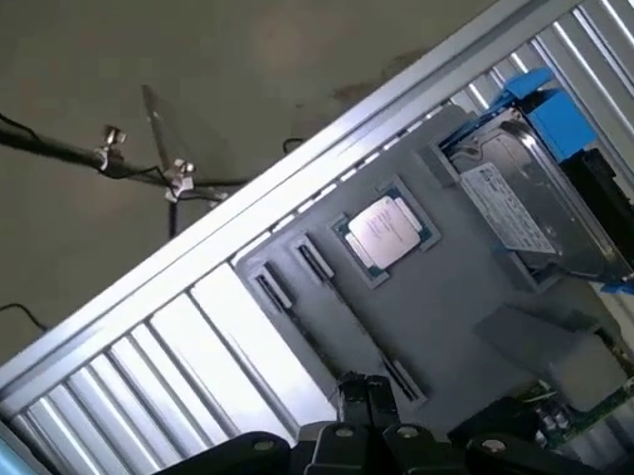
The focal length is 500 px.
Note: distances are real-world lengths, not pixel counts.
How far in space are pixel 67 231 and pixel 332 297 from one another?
1.081m

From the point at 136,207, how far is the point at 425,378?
103.3 cm

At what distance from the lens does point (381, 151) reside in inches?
14.57

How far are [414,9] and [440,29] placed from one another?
8.2 centimetres

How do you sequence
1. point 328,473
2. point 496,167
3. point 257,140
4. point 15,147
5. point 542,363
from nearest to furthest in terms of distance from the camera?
point 328,473, point 542,363, point 496,167, point 15,147, point 257,140

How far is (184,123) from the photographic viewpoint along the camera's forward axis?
1226mm

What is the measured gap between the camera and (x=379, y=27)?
122.2 cm

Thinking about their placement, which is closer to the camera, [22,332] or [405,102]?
[405,102]

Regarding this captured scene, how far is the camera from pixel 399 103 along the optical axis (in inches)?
14.75

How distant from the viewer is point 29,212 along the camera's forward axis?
4.058 feet

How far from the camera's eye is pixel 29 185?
4.062 feet

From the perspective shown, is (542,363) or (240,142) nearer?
(542,363)

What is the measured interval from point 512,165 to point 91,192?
1.190 meters

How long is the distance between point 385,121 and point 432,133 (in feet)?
0.120

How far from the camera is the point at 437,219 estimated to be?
36.1 centimetres

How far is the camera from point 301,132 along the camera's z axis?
48.02 inches

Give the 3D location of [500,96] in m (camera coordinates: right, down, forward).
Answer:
(0.083, -0.064, 0.225)

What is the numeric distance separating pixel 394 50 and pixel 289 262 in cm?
100.3

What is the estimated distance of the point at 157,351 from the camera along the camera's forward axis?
0.376 m

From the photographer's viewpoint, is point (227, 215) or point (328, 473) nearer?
point (328, 473)

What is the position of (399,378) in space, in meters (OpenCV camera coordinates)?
(0.058, 0.099, 0.344)

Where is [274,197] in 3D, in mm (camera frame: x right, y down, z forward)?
(-32, -30, 374)

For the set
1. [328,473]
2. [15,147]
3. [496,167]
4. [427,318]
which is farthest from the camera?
[15,147]
